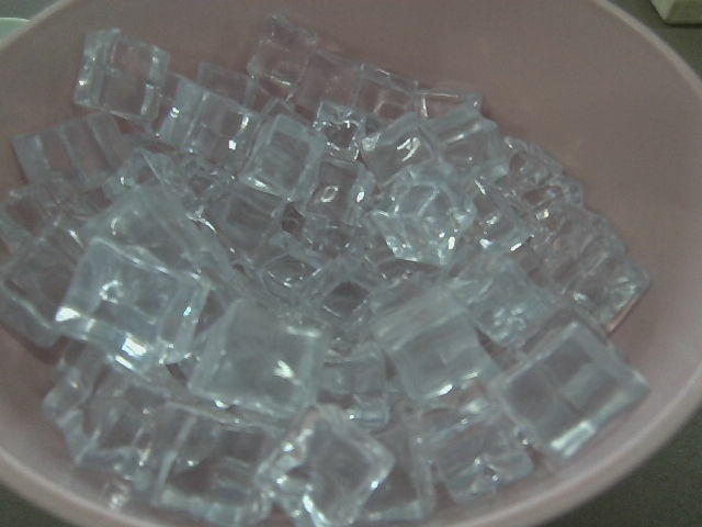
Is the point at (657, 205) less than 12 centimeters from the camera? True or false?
false
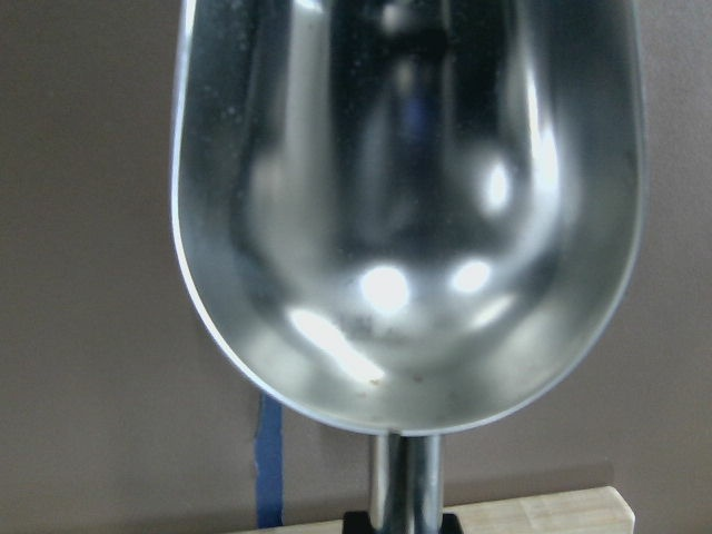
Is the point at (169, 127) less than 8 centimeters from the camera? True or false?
false
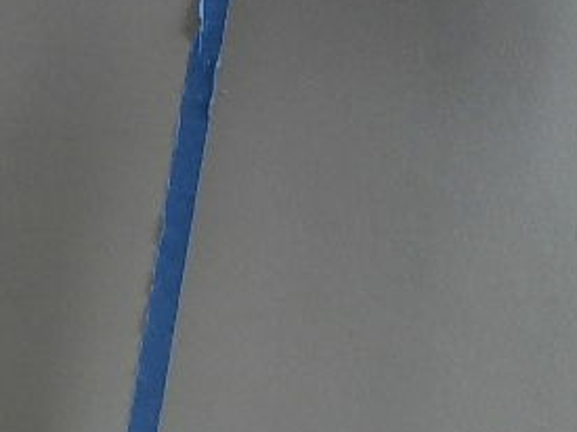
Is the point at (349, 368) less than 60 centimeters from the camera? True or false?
true
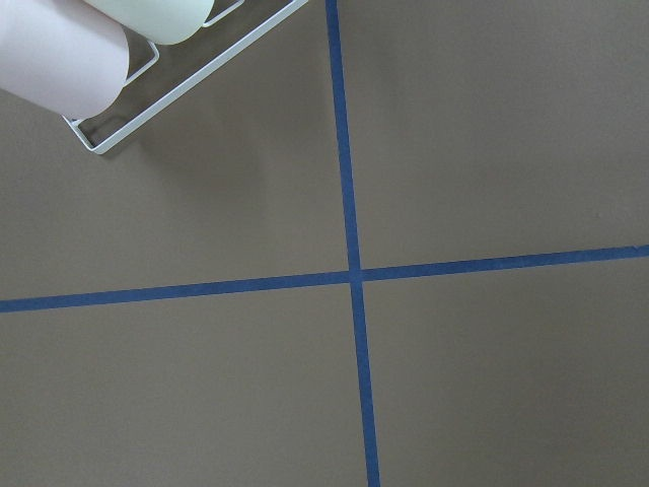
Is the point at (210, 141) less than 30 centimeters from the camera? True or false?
false
